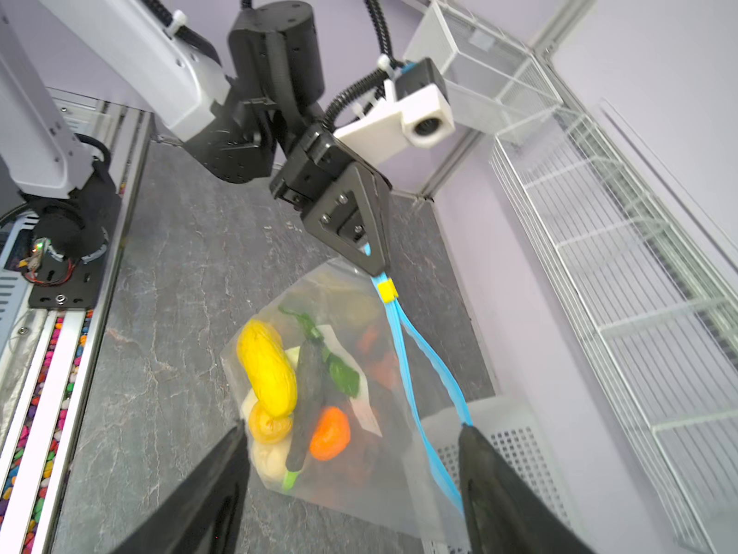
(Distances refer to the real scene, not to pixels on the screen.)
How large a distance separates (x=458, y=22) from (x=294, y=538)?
81.7 centimetres

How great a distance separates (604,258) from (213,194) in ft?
2.391

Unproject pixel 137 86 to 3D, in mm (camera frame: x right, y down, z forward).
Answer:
(-192, -148, 242)

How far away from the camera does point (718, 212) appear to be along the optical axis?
0.440 meters

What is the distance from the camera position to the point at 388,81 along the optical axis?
0.772ft

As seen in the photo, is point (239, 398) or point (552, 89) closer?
point (239, 398)

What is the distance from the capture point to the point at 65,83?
0.543 m

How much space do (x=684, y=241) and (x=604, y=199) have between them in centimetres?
13.4

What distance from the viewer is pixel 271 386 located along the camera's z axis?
12.74 inches

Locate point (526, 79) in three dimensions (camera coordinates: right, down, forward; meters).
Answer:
(0.326, -0.387, 0.655)

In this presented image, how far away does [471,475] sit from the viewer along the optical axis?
3.41 inches

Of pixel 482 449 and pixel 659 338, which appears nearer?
pixel 482 449

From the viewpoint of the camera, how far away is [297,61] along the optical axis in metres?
0.241

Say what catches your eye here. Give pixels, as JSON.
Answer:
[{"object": "zip-top bag", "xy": [336, 490]}]

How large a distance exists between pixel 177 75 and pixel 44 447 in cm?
41.8

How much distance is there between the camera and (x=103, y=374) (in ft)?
1.304

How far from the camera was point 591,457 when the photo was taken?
1.865ft
